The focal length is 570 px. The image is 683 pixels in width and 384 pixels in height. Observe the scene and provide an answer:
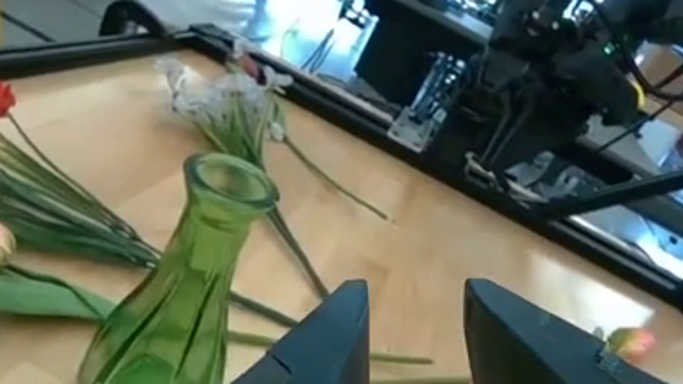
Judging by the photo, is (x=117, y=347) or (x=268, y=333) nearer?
(x=117, y=347)

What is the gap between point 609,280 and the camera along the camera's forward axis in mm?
704

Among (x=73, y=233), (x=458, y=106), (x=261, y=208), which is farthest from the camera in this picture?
(x=458, y=106)

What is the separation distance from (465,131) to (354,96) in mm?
185

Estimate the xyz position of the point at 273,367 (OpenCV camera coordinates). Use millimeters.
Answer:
(-8, 22, 70)

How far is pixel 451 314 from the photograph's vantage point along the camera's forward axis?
0.457 m

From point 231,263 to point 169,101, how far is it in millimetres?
405

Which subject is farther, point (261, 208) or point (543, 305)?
point (543, 305)

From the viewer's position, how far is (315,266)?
16.95 inches

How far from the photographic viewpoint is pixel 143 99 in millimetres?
558

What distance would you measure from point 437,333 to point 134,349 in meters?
0.254

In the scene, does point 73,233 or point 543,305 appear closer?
point 73,233

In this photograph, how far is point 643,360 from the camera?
1.679 ft

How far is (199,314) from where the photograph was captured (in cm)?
22.1

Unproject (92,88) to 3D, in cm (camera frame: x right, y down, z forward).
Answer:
(-22.5, -9.3, 52.6)

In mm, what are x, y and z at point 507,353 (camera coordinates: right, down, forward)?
(23, 23, 78)

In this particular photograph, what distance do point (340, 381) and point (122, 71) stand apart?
0.589 metres

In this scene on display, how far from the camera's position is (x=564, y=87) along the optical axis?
460 mm

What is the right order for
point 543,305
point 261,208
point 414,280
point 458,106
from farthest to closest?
1. point 458,106
2. point 543,305
3. point 414,280
4. point 261,208

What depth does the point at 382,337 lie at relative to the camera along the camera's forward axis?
0.389 m

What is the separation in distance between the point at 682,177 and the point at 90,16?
3153 mm

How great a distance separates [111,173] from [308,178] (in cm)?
20.1

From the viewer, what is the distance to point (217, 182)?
20.5 cm
